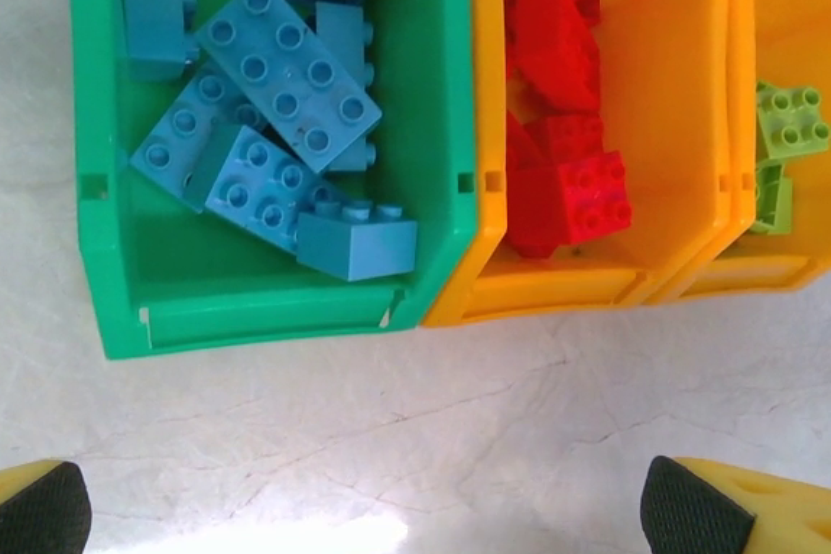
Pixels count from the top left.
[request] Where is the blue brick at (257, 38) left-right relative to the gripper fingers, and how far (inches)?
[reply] left: 1.4 in
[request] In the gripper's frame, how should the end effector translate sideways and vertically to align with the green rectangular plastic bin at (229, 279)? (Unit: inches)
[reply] left: 2.0 in, then down: 0.9 in
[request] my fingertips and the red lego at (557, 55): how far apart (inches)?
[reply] ~7.8 in
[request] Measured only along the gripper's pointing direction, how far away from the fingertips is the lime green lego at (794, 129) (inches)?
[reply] ~7.2 in
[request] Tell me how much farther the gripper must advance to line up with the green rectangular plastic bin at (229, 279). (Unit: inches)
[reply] ~4.8 in
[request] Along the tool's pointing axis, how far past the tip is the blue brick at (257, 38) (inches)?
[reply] ~5.5 in
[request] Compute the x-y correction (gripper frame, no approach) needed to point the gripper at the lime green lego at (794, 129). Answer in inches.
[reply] right: 7.6 in, then up: 0.8 in
